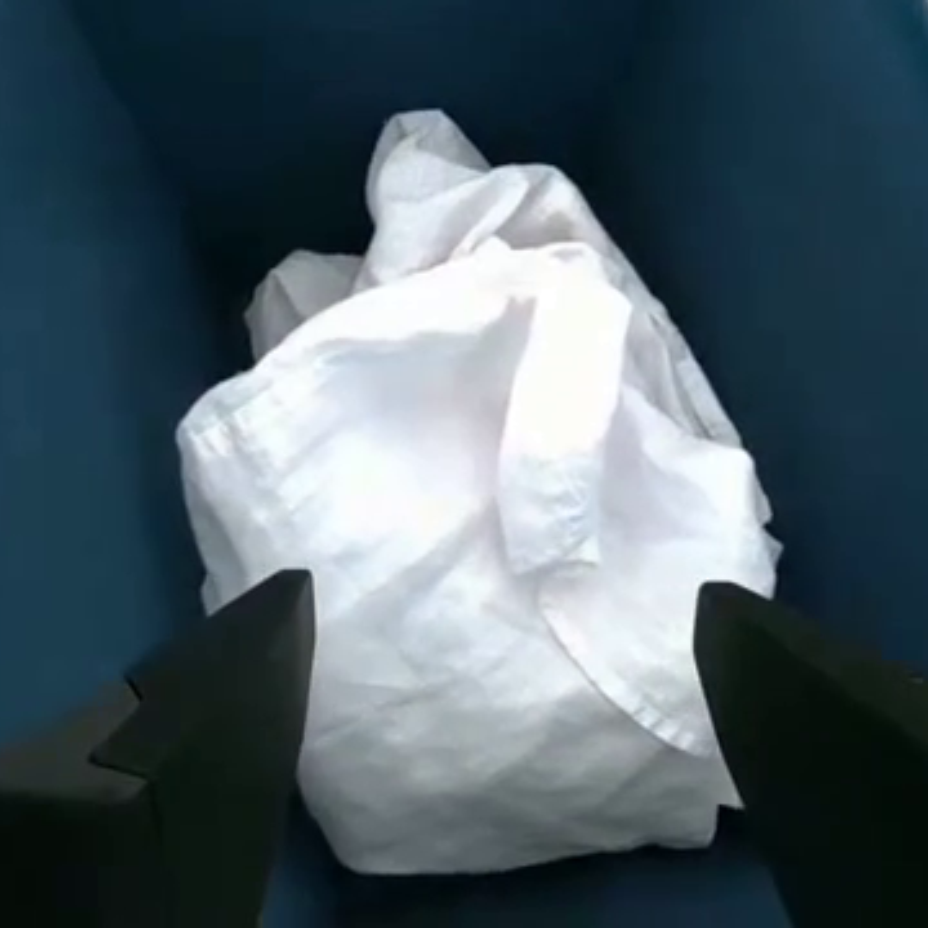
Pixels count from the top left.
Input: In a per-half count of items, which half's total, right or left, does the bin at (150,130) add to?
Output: left
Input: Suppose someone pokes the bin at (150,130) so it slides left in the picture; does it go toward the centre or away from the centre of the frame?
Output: away from the centre
